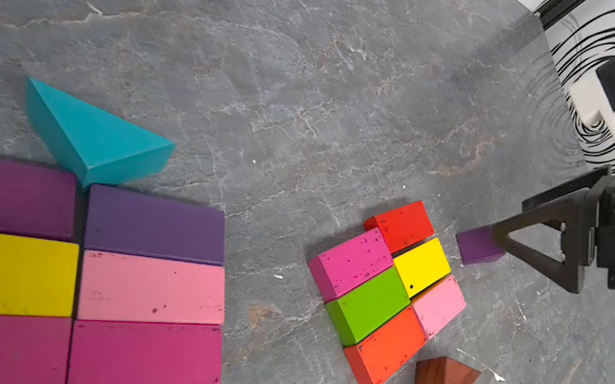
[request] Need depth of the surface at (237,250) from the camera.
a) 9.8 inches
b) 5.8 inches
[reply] a
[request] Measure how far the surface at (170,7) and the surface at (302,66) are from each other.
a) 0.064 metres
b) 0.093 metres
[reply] b
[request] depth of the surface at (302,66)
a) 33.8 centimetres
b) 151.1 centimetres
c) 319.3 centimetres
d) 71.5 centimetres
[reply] a
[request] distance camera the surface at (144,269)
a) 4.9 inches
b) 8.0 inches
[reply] b
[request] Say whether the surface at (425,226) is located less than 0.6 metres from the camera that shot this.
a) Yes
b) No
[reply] a
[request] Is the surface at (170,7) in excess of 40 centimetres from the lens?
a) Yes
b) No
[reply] b
